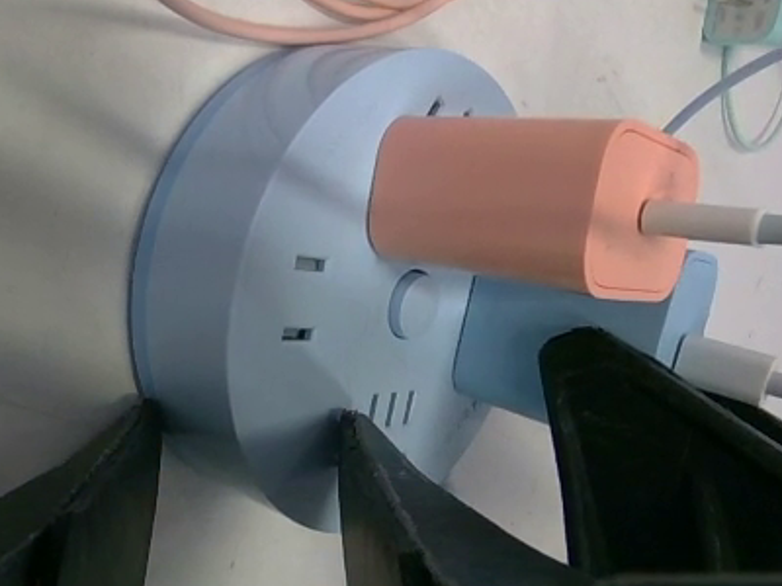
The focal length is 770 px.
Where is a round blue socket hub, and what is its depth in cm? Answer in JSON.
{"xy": [270, 321], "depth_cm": 13.2}
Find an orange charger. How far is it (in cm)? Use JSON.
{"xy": [509, 198], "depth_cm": 12.2}
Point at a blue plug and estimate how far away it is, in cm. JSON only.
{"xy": [513, 319], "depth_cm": 16.5}
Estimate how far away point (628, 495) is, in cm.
13.8
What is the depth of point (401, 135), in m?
0.14
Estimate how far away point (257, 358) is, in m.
0.13
